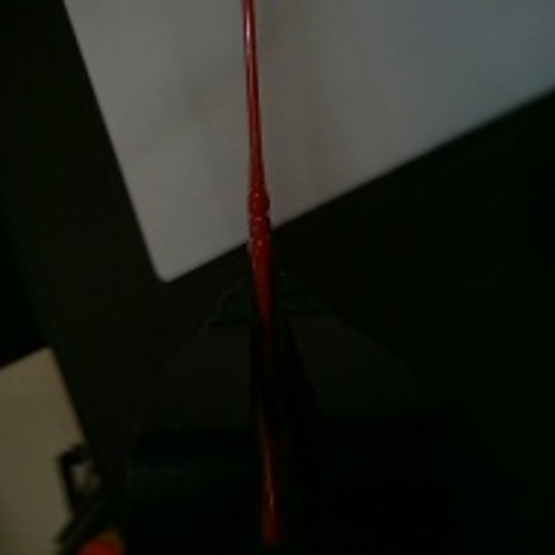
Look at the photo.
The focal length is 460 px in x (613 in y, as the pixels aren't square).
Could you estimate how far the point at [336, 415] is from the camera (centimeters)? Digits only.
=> 7.7
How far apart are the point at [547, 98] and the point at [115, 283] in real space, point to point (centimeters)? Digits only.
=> 22.6
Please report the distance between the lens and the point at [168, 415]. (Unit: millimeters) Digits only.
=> 77
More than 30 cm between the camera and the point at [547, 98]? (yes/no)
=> No.
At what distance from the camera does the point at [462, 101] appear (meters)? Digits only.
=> 0.192
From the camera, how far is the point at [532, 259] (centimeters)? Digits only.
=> 19.7
